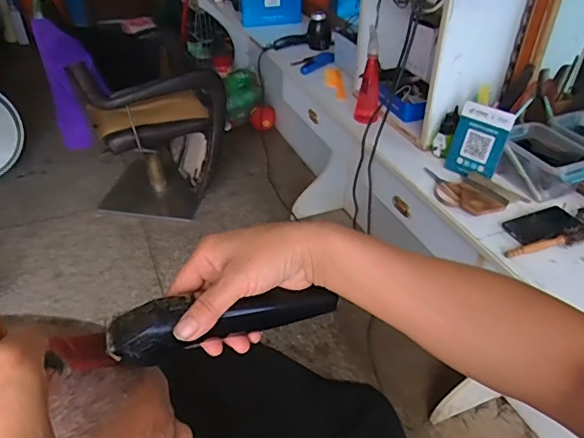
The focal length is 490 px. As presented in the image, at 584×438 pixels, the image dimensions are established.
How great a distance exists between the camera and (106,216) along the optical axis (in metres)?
2.23

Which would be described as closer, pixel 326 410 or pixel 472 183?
pixel 326 410

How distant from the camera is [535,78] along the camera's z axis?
1.18 metres

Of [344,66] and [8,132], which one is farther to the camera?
[8,132]

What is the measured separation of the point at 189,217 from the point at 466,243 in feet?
4.80

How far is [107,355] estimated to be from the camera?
0.33m

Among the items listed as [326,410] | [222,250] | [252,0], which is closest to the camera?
[222,250]

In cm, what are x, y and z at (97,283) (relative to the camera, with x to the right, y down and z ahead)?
(-74.6, 24.7, 188.0)

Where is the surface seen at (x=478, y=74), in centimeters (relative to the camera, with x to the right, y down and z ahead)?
(44.5, -34.6, 116.9)

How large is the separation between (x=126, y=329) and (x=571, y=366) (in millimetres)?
293

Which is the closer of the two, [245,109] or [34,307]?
[34,307]

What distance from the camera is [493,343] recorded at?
0.33 m

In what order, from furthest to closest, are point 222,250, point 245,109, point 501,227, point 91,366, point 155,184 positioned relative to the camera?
point 245,109
point 155,184
point 501,227
point 222,250
point 91,366

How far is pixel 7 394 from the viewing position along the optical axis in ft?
0.62

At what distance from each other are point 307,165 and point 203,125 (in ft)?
2.22

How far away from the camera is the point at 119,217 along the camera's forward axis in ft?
7.28

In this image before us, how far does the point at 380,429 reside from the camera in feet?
3.24

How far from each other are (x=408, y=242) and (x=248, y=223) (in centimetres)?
121.2

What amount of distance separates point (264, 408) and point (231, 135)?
6.944 feet

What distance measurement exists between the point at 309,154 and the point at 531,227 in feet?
5.03

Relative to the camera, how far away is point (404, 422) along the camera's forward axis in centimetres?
147.0

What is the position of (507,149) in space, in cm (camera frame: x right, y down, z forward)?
(49.5, -15.9, 112.2)

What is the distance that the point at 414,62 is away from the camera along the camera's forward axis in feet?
4.78
